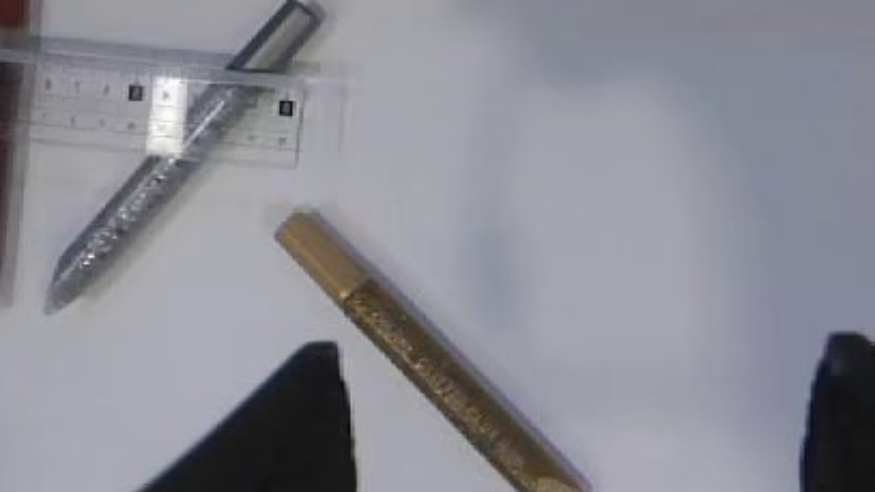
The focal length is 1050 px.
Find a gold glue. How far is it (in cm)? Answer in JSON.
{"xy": [426, 372], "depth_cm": 33.0}
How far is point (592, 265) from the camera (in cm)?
33.7
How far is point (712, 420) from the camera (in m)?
0.331
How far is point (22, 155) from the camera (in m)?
0.360
